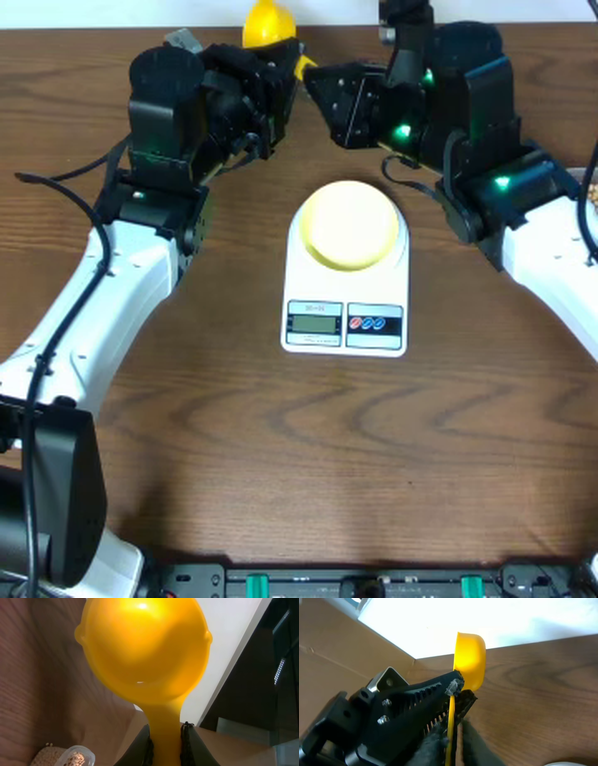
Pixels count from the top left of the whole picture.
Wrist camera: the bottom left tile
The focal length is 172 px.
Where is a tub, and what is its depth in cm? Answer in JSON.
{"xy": [77, 759], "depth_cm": 41.0}
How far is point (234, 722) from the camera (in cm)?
93.3
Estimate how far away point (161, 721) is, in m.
0.080
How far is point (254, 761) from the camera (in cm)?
85.8
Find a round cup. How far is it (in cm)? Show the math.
Pixel: (142, 637)
Endpoints: (112, 691), (209, 632)
Size in pixels = sqrt((209 - 112)**2 + (691 - 632)**2) = 114 px
Physical size ~ 5.9 cm
Distance from the camera = focal length * physical size / size in pixels = 172 * 5.9 / 114 = 8.9 cm
